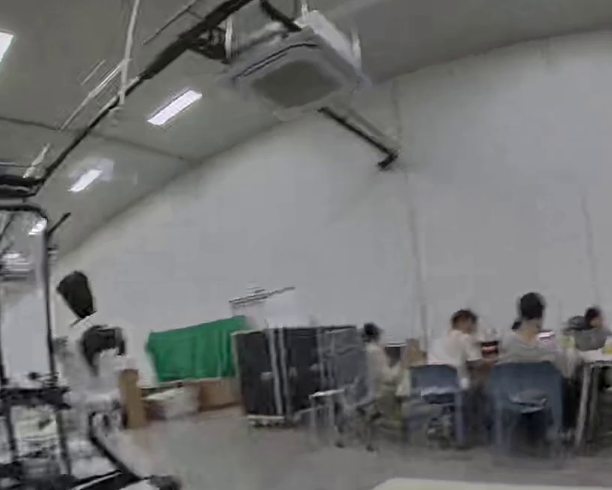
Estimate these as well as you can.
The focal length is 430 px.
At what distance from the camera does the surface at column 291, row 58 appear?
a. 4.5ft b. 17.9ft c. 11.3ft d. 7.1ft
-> c. 11.3ft
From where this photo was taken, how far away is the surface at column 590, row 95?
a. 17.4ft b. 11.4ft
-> a. 17.4ft
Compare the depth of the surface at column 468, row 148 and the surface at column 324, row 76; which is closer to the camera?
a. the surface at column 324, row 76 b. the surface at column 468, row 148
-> a. the surface at column 324, row 76
